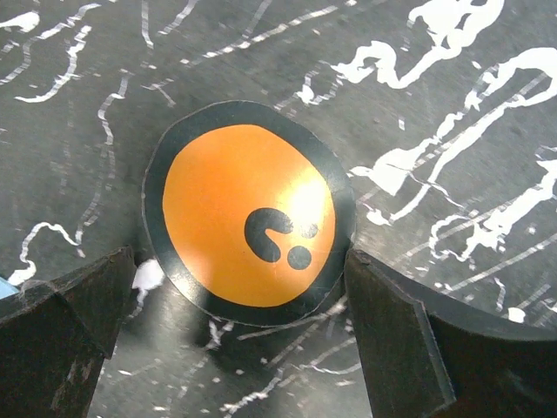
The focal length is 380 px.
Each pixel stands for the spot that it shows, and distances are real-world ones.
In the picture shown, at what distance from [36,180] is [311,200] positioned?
0.364 ft

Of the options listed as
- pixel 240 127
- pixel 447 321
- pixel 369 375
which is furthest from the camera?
pixel 240 127

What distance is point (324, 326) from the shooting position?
0.515 ft

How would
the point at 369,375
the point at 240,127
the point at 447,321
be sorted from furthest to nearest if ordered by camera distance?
the point at 240,127 → the point at 369,375 → the point at 447,321

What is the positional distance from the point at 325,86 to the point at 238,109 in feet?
0.116

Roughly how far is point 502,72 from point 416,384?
127 mm

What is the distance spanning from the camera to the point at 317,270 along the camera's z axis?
150mm

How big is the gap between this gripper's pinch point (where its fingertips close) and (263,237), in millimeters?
14

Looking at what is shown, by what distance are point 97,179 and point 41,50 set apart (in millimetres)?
55

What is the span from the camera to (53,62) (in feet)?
0.470

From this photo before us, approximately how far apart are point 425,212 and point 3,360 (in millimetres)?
144

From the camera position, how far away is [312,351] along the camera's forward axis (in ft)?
0.518

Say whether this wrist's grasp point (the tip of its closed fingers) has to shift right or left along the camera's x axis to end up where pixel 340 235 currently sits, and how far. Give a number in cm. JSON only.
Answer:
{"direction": "right", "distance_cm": 4.1}

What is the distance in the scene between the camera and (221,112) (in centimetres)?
14.7

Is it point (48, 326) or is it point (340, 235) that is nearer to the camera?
point (48, 326)

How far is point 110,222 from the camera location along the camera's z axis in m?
0.149

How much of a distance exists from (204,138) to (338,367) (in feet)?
0.357

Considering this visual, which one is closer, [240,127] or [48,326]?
[48,326]

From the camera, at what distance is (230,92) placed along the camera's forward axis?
14.8cm

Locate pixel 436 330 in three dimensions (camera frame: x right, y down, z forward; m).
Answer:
(0.032, 0.025, 0.078)

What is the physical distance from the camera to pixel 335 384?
0.159m

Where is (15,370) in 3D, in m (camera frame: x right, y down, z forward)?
(-0.053, 0.033, 0.072)

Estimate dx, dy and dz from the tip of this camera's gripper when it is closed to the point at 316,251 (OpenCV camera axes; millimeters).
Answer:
(32, -3, 1)

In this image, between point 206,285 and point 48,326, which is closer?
point 48,326

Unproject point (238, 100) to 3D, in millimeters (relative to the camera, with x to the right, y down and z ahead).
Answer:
(-16, -43, 148)

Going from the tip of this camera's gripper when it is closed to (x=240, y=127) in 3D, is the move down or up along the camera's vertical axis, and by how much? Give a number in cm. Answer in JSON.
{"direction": "up", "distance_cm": 5.0}

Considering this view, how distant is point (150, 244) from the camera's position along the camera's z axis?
15.1cm
